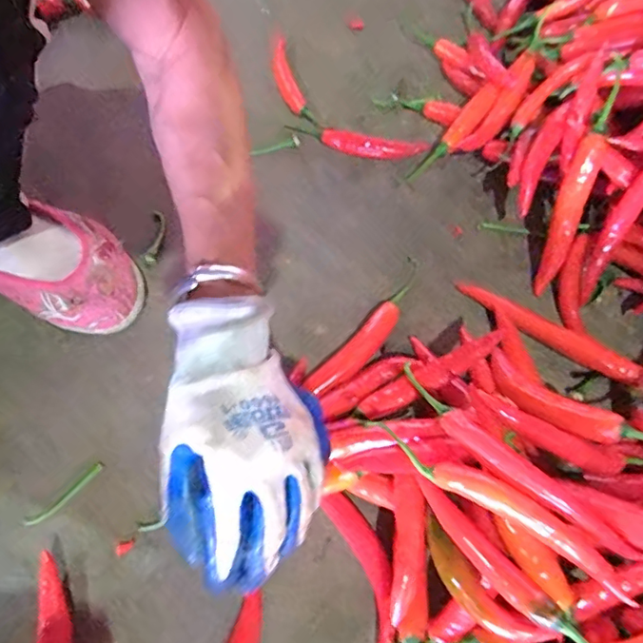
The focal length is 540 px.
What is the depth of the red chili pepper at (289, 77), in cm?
56.7
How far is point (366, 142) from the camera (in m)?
0.526
